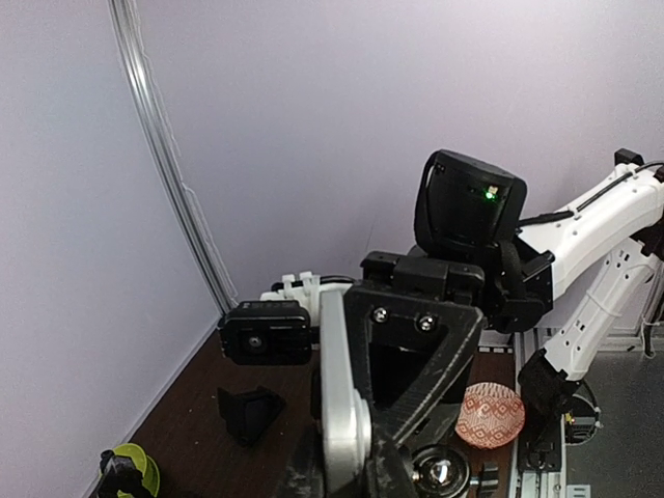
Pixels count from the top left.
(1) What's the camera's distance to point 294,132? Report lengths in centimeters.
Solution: About 59.6 centimeters from the camera.
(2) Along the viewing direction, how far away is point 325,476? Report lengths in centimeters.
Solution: Maybe 6.9 centimeters.
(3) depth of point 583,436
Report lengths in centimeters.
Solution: Roughly 41.4 centimeters.
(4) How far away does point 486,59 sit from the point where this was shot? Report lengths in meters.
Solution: Its depth is about 0.424 meters.
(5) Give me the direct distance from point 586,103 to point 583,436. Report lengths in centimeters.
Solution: 51.5 centimeters
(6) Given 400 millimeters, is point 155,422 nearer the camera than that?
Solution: No.
